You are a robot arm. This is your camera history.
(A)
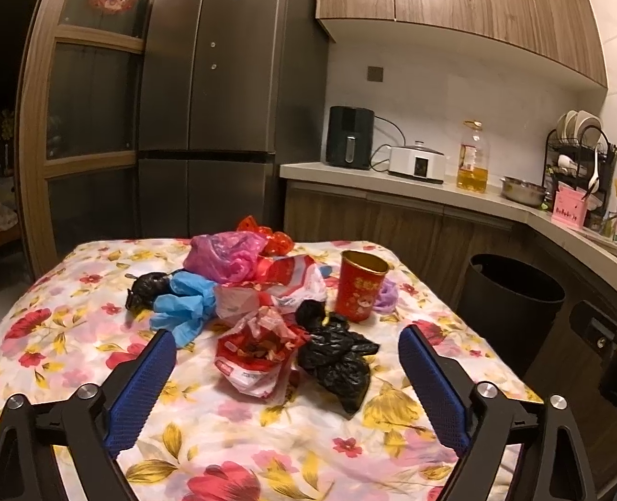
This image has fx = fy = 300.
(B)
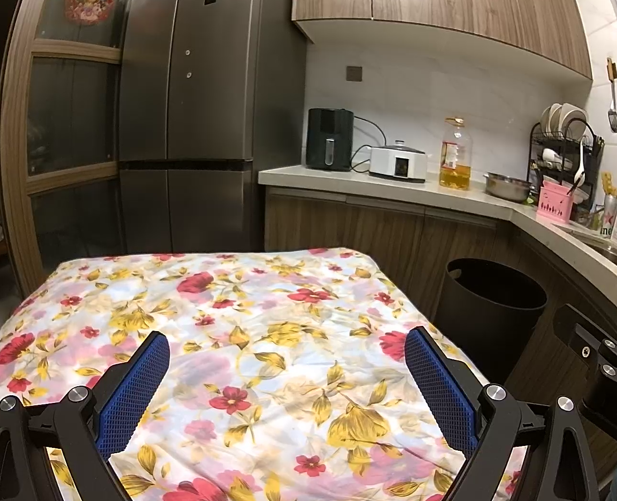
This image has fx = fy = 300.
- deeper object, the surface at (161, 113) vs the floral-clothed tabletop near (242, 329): surface at (161, 113)
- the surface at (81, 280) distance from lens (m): 0.45
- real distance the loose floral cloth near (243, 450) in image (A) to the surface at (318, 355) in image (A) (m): 0.11
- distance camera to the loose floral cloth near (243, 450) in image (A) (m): 0.20
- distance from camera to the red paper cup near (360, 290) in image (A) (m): 0.38
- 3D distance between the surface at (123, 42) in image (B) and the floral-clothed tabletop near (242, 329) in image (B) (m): 1.47
